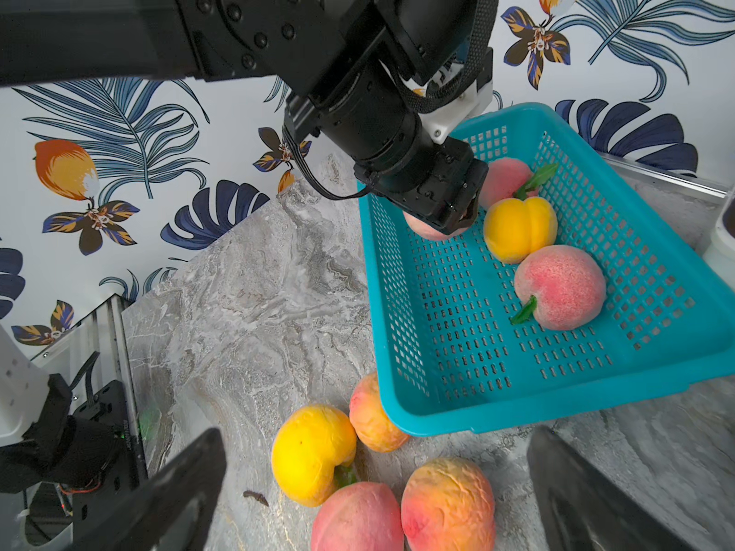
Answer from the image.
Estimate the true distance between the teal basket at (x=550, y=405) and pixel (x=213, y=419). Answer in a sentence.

A straight line from the teal basket at (x=550, y=405) to pixel (x=213, y=419) would be 38.5 cm long.

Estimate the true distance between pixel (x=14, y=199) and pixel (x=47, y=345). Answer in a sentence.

A straight line from pixel (x=14, y=199) to pixel (x=47, y=345) would be 26.2 cm long.

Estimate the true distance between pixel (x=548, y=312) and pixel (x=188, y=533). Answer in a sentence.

A straight line from pixel (x=548, y=312) to pixel (x=188, y=533) would be 30.9 cm long.

